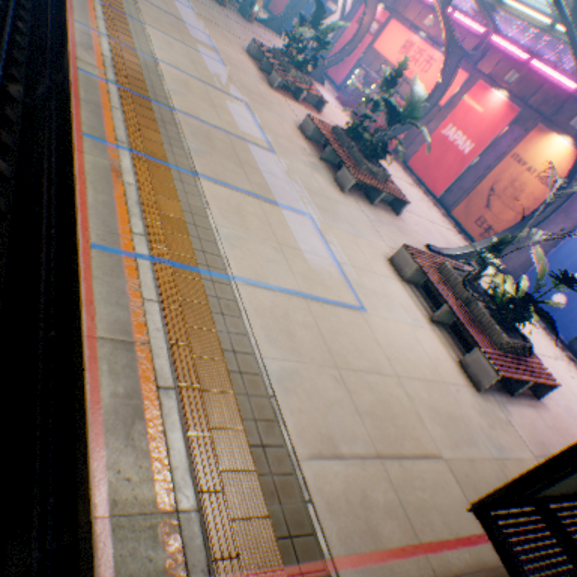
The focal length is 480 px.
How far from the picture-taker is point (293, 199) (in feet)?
39.0

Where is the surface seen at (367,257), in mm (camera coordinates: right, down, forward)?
(1882, -785, 11992)

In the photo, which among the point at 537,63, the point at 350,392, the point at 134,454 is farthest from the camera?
the point at 537,63

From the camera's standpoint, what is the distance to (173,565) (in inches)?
170

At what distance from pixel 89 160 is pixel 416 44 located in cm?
1972

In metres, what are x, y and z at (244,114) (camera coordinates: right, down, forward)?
(-1.40, -5.33, 14.37)

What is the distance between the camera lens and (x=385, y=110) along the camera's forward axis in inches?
592

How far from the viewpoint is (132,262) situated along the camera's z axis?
6.73 m

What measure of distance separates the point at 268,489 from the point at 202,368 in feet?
5.28

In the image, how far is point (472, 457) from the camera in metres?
8.45

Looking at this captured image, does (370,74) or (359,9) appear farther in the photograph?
(359,9)

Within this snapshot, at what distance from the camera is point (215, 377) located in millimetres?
6141

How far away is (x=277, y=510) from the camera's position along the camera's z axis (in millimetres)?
5366

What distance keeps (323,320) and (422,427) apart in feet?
7.67

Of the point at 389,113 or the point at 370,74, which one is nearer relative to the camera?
the point at 389,113

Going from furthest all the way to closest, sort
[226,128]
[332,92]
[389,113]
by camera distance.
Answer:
[332,92]
[389,113]
[226,128]

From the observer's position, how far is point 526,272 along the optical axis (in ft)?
55.9

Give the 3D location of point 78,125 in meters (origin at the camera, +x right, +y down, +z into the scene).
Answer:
(-3.89, -3.02, 8.41)

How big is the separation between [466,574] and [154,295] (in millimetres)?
5334

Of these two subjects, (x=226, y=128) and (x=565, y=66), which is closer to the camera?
(x=226, y=128)

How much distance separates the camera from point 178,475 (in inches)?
193

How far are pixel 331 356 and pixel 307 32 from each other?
1544 cm

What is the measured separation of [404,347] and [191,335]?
495 centimetres
